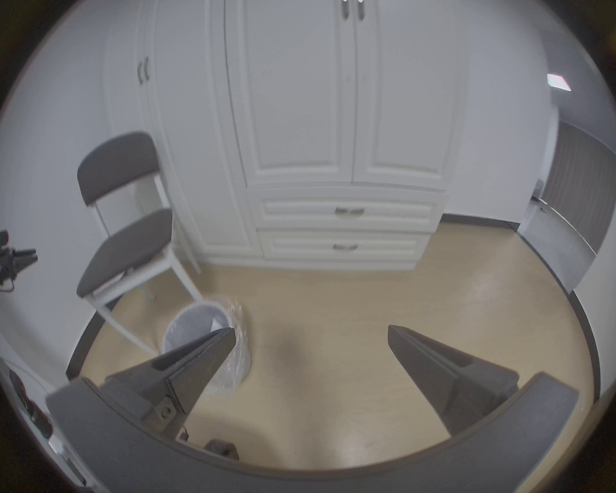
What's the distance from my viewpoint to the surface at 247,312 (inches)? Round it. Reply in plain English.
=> From where the picture was taken, the surface at 247,312 is about 27 in away.
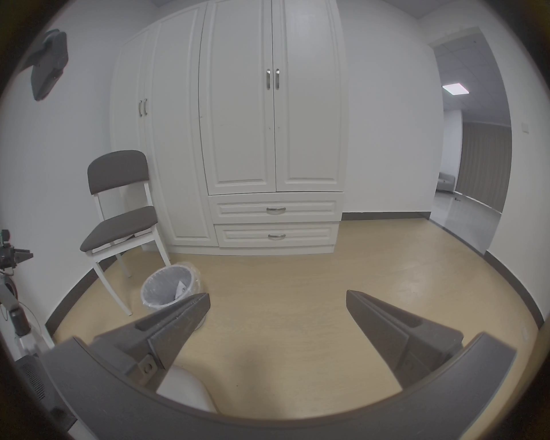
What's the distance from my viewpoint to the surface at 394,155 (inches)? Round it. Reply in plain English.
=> From where the picture was taken, the surface at 394,155 is about 47 in away.
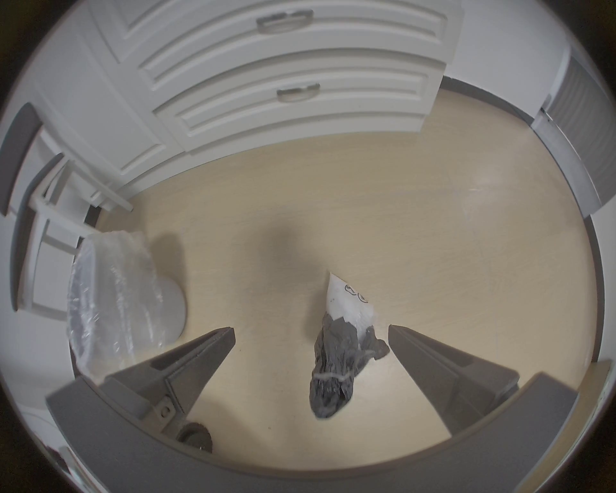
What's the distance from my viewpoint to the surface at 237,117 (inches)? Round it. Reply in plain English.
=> From where the picture was taken, the surface at 237,117 is about 15 in away.
